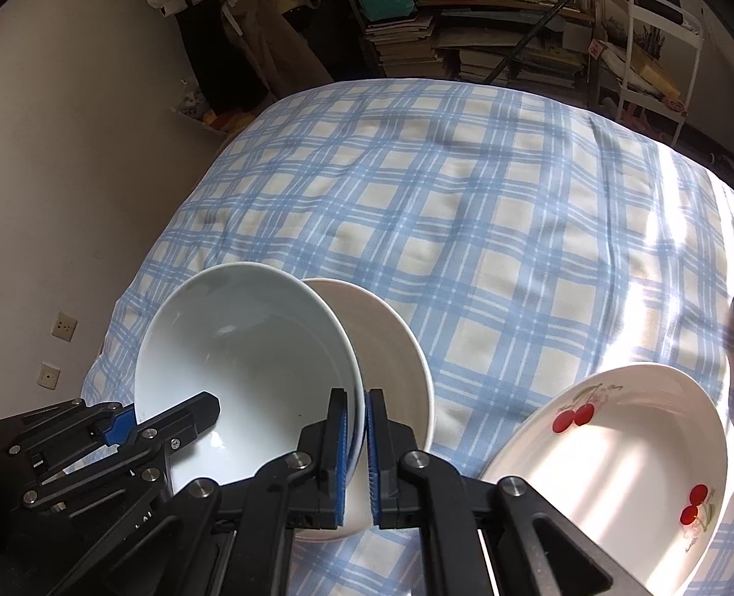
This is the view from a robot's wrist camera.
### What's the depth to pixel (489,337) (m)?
0.184m from the camera.

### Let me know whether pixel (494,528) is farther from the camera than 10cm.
No

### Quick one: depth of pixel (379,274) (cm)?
Roughly 22.6cm.

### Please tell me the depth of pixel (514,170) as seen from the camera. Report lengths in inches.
Depth: 9.0in.

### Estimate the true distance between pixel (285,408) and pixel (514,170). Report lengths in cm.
Roughly 24.5cm.

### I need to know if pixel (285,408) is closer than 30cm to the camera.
Yes

